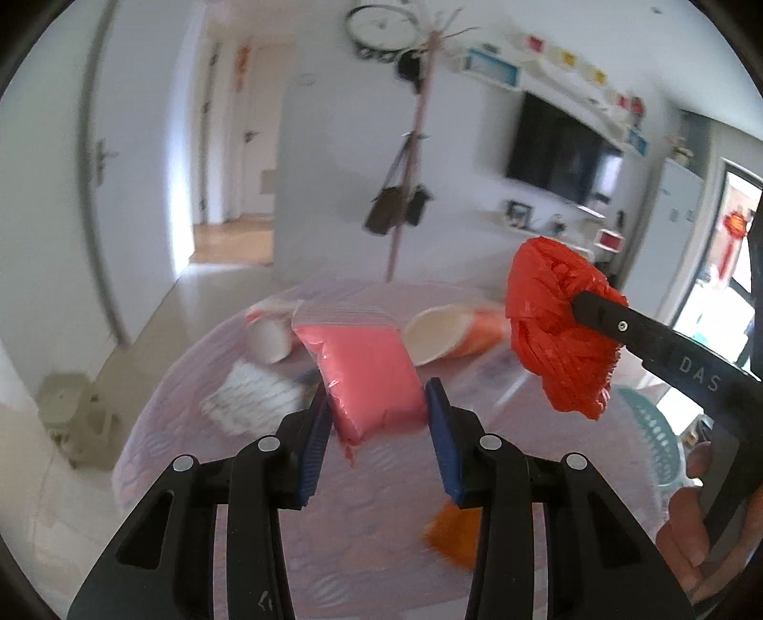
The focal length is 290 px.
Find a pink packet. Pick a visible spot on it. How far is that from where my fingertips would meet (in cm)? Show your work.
Where the fingertips would meet: pixel (380, 393), depth ~ 13.1 cm
Pink packet: pixel (372, 382), depth ~ 11.1 cm
Forward = object depth - fingertip depth = 11.1 - 13.1 = -2.0 cm
Right of the fingertips ~ -0.3 cm
Down from the fingertips ~ -1.0 cm
Total distance = sqrt(forward**2 + right**2 + down**2) = sqrt((-2.0)**2 + (-0.3)**2 + (-1.0)**2) = 2.3 cm
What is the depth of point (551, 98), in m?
1.298
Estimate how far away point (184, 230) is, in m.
1.782
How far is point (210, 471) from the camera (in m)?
0.064
